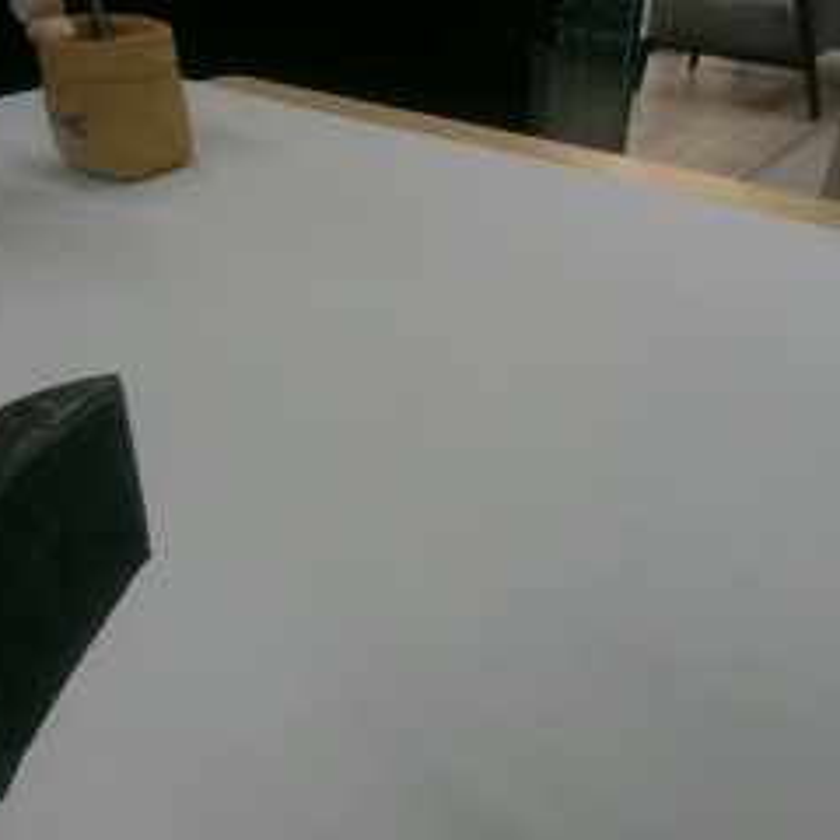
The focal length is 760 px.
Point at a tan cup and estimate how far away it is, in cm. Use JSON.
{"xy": [113, 78], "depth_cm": 41.3}
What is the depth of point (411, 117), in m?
0.627
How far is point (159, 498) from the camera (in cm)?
23.1
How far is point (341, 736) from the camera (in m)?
0.168
